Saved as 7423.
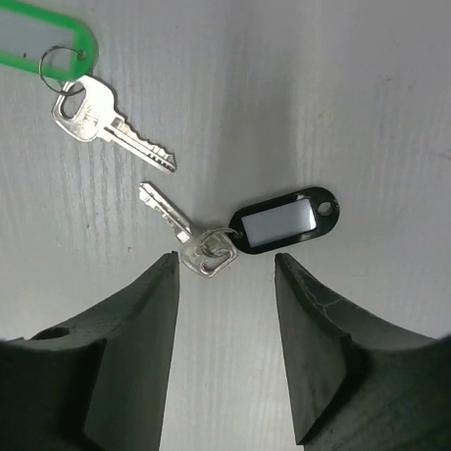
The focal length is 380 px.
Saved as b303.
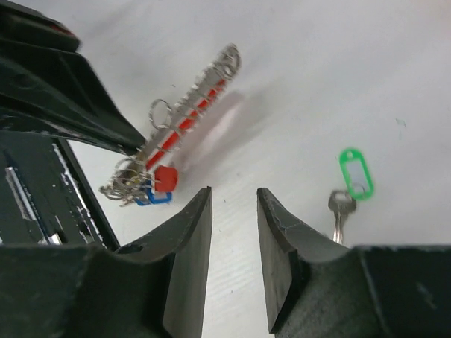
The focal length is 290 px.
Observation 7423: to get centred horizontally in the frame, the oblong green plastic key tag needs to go right.
